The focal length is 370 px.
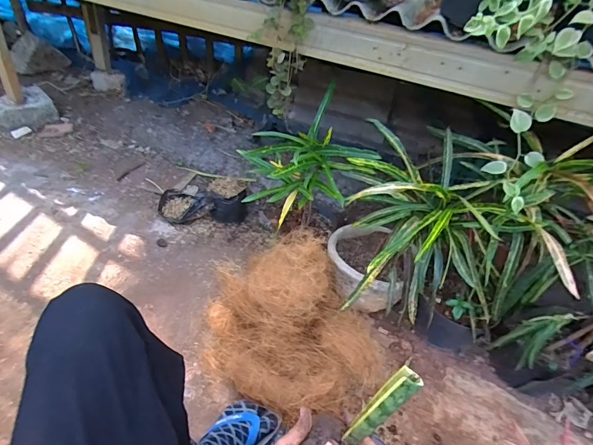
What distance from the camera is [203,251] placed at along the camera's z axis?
104.8 centimetres

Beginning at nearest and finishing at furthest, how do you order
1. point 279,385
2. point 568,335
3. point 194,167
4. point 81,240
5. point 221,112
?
1. point 279,385
2. point 568,335
3. point 81,240
4. point 194,167
5. point 221,112

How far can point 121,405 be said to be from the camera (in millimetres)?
345

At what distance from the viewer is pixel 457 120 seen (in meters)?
1.32

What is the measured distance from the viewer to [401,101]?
137.4 cm

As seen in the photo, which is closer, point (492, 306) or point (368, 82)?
point (492, 306)

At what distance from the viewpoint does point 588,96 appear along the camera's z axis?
2.137 ft

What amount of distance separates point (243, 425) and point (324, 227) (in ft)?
1.77

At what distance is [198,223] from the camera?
3.674 ft

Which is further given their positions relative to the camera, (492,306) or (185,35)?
(185,35)

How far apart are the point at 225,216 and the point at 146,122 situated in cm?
71.1

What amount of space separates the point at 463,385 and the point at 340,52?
0.77m

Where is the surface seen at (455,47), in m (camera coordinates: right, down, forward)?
(0.272, -0.306, 0.701)

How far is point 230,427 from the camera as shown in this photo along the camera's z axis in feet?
2.21

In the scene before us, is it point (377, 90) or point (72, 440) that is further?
point (377, 90)

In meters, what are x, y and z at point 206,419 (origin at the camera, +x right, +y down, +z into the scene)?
(-0.189, 0.407, 0.741)

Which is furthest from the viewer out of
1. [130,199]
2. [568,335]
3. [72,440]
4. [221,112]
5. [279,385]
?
[221,112]

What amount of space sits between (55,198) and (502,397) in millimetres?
1328

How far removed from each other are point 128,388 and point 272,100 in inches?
27.03

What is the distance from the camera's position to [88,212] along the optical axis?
1098 millimetres

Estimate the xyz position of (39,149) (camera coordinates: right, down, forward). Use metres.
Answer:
(-0.983, -0.280, 1.305)

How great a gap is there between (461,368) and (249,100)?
4.201 ft

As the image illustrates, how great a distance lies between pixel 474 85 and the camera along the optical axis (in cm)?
71.8
